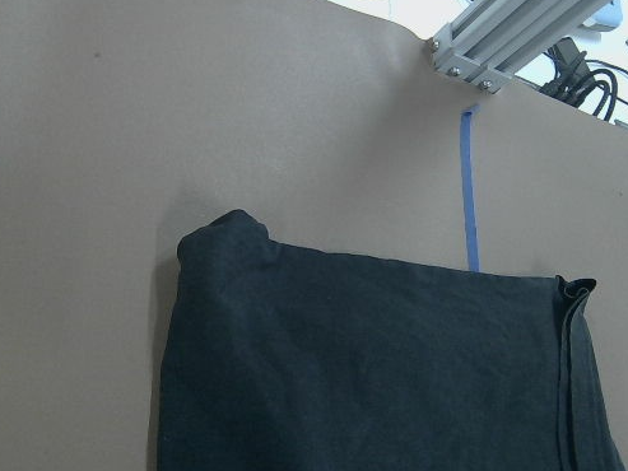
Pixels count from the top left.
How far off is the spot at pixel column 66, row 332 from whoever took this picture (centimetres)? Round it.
The depth is 28 centimeters.
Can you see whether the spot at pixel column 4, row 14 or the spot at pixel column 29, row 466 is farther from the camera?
The spot at pixel column 4, row 14 is the more distant one.
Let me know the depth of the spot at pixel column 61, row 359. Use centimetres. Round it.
Roughly 28 centimeters.
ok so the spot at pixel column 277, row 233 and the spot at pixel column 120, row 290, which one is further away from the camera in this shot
That's the spot at pixel column 277, row 233.
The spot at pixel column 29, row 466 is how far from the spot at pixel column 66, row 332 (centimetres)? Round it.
It's about 6 centimeters.
